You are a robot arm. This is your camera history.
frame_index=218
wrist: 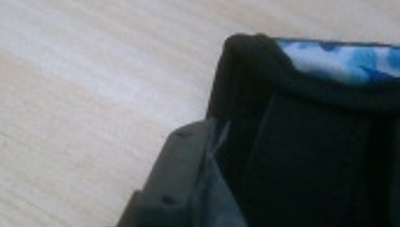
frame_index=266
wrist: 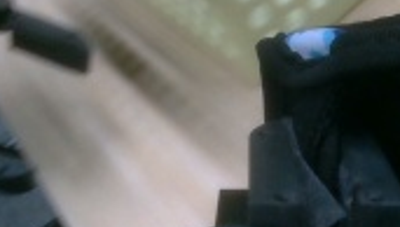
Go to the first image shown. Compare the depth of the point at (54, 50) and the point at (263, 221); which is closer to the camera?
The nearer one is the point at (263, 221).

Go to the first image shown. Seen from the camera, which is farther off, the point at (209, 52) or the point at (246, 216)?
The point at (209, 52), by depth.

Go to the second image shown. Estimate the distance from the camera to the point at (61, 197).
Looks like 26.6 cm.

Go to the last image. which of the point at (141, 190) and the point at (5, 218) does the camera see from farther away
The point at (5, 218).

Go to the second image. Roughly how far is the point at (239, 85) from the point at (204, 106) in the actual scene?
About 2.1 cm apart.

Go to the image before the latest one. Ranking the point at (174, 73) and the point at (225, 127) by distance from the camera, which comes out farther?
Probably the point at (174, 73).

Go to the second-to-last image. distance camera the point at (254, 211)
The point at (254, 211) sits about 8.5 cm away.

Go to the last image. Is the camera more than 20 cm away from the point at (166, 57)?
yes

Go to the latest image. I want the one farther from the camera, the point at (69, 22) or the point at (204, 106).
My answer is the point at (69, 22).

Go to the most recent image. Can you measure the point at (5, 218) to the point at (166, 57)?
My estimate is 107.5 cm.

